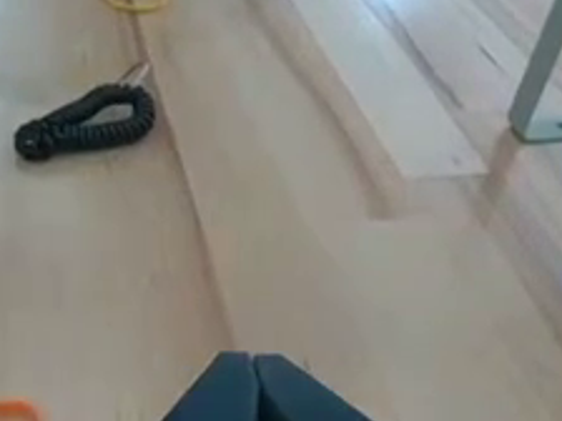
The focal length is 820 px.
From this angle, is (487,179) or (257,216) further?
(487,179)

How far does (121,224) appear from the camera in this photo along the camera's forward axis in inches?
12.16

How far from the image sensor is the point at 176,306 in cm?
28.0

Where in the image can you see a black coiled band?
[81,121]

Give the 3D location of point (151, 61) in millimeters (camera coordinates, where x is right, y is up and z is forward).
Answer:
(-66, 74, 407)

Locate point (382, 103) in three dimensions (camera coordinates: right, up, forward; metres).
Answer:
(0.048, 0.051, 0.407)

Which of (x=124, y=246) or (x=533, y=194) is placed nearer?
(x=124, y=246)

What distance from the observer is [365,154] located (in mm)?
369

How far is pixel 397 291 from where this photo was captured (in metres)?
0.303

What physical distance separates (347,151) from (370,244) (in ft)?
0.203

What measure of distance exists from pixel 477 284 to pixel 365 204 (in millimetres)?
57

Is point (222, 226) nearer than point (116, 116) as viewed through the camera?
Yes

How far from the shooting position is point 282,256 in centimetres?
30.8

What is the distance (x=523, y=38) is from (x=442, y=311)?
0.786 ft

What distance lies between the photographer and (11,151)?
33.4 centimetres

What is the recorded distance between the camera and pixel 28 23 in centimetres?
42.0

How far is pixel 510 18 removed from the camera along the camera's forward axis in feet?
1.644

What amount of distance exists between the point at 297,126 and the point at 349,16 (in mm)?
125
